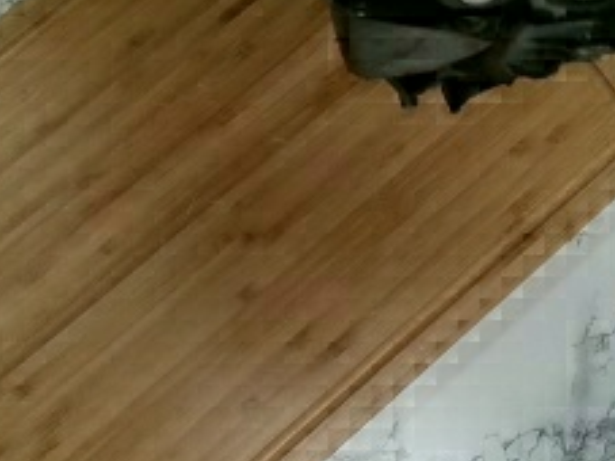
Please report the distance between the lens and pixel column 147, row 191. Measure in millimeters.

Roughly 440 mm.

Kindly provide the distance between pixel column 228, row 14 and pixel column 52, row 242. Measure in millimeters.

Best guess: 156 mm.

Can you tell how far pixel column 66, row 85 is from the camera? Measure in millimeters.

Pixel column 66, row 85 sits about 456 mm away.

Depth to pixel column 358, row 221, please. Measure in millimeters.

Around 434 mm.

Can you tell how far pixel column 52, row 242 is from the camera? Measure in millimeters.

That's 436 mm.

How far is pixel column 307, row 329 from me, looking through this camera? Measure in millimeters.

Approximately 423 mm.

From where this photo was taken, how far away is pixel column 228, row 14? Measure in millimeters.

Depth: 461 mm.

